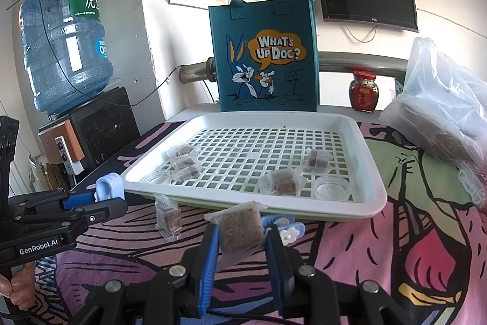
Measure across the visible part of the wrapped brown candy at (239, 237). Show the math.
Real span ≈ 3.2 cm
Edge pixels: (233, 206), (244, 259)
Span in the image = √((244 - 233)² + (259 - 206)²) = 54 px
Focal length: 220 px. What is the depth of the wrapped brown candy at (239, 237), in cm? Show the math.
Depth = focal length × real span / span in the image = 220 × 3.2 / 54 = 13.0 cm
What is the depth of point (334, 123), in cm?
34.7
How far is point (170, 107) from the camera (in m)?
0.611
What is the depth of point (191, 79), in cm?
63.1
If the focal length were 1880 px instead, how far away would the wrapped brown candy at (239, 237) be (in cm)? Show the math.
Depth = focal length × real span / span in the image = 1880 × 3.2 / 54 = 111.4 cm
